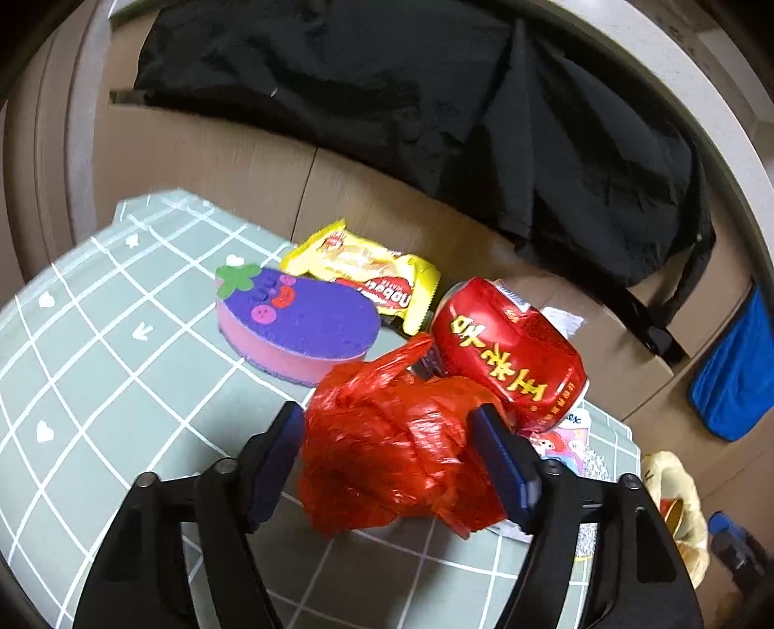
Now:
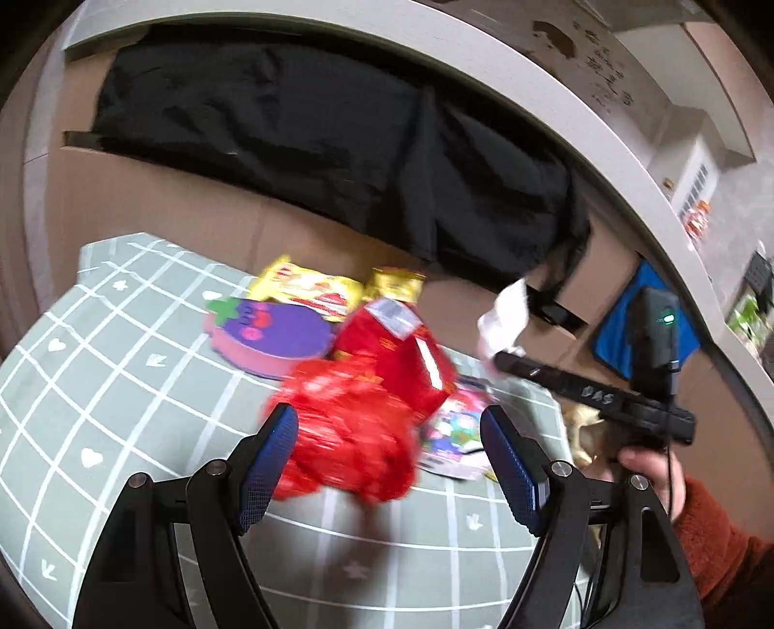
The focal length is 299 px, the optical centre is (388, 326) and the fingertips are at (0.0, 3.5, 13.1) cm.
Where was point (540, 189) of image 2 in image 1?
[663, 167]
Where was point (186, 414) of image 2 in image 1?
[153, 406]
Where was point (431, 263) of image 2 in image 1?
[524, 246]
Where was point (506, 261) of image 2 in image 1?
[617, 259]
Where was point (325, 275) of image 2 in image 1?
[388, 250]
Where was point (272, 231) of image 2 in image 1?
[319, 191]
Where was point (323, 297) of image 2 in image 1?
[381, 280]
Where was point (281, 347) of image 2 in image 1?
[301, 338]
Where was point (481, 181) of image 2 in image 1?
[589, 145]
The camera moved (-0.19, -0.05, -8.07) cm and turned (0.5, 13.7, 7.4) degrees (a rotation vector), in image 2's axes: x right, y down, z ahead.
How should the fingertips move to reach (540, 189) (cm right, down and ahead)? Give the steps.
Same point in image 1: (663, 167)
Lens distortion: too large to triangulate
Estimated depth ≈ 24.3 cm
Right of the camera ≈ 15.0 cm
Down from the camera ≈ -13.5 cm
From the fingertips = (right, down, depth) − fingertips = (15.0, -13.5, 24.3) − (0.0, 3.5, 13.1) = (15.0, -17.0, 11.2) cm
Would closing now pinch that exact spot? no
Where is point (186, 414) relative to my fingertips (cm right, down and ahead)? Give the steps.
Same point in image 1: (153, 406)
Lens distortion: too large to triangulate
Estimated depth ≈ 16.6 cm
Right of the camera ≈ -14.0 cm
Down from the camera ≈ 6.1 cm
From the fingertips = (right, down, depth) − fingertips = (-14.0, 6.1, 16.6) − (0.0, 3.5, 13.1) = (-14.0, 2.6, 3.5) cm
Would closing now pinch that exact spot? no
